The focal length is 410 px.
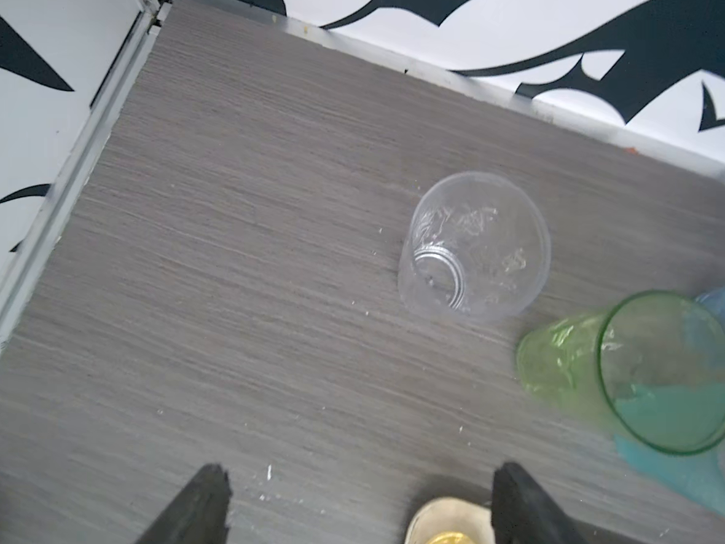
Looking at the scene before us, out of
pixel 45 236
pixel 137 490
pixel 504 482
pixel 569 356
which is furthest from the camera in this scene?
pixel 45 236

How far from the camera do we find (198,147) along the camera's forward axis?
0.387 meters

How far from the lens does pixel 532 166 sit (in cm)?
40.3

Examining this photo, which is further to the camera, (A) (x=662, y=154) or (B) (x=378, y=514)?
(A) (x=662, y=154)

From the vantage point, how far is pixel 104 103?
1.347 feet

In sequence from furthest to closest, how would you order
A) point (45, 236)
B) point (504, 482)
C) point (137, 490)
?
point (45, 236), point (137, 490), point (504, 482)

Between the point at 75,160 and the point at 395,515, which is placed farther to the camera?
the point at 75,160

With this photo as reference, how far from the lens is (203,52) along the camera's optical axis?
405mm

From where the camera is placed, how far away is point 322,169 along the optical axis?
39.1 cm

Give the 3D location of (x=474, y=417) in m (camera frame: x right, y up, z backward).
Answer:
(0.094, -0.115, -0.356)

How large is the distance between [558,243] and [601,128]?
0.127 m

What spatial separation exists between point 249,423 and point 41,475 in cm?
16.4

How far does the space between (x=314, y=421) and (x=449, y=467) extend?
0.116 meters

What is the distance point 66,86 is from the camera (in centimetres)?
38.6

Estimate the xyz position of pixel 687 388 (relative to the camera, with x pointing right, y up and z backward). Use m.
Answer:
(0.183, -0.061, -0.240)

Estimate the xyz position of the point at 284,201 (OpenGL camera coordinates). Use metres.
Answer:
(-0.073, 0.062, -0.383)

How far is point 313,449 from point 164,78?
0.354m

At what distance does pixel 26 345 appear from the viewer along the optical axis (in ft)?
1.119

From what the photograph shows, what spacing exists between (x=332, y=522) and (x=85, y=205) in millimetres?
334

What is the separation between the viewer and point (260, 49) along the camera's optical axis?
1.343 ft

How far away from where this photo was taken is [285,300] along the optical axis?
1.197 feet

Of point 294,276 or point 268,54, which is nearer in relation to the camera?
point 294,276

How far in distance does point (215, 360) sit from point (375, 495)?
6.59 inches
